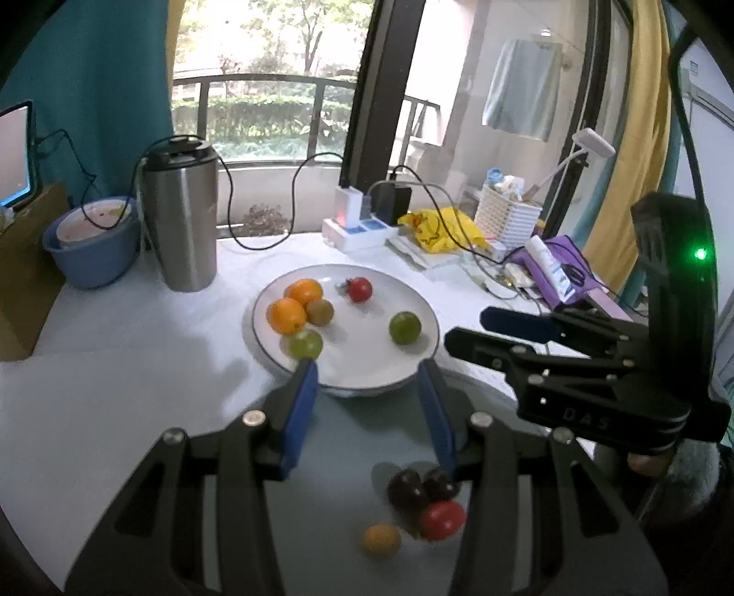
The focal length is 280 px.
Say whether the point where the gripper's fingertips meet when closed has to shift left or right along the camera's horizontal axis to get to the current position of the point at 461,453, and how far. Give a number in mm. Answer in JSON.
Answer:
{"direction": "right", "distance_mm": 28}

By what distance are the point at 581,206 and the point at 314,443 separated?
55.10 inches

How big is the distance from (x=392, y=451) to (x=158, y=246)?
0.302 meters

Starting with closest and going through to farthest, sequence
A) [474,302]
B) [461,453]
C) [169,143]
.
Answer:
[461,453]
[169,143]
[474,302]

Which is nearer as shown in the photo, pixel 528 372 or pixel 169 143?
pixel 528 372

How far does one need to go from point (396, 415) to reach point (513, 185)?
0.452 meters

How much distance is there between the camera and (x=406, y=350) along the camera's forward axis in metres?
0.267

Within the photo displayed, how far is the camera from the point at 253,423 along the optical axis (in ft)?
0.243

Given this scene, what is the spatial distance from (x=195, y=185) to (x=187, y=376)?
17.9 cm

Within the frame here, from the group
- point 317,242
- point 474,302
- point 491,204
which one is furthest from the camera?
point 491,204

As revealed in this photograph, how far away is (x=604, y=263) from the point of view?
0.753m

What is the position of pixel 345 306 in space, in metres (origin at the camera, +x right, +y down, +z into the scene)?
(-0.021, 0.012, 0.311)

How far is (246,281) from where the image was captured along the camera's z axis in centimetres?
32.6

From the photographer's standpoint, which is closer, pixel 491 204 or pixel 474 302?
pixel 474 302

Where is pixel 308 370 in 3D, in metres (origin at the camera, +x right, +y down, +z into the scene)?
(-0.022, 0.030, 0.108)

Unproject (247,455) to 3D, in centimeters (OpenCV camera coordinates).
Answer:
(-3.1, 4.3, 6.1)

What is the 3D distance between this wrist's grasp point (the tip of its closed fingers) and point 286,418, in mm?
57

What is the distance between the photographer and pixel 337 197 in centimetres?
42.0

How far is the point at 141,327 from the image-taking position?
0.746 ft

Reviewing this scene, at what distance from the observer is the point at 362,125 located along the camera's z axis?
435mm

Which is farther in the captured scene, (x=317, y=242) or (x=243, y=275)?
(x=317, y=242)

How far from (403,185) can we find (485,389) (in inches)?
13.39

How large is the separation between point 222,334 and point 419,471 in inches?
8.58

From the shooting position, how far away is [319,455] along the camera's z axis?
0.583 feet

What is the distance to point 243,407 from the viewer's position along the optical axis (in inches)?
7.77

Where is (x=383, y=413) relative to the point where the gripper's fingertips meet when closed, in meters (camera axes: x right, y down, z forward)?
(0.016, 0.063, 0.085)

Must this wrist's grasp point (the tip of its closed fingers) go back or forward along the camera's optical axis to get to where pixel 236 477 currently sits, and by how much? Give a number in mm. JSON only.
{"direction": "back", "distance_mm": 77}
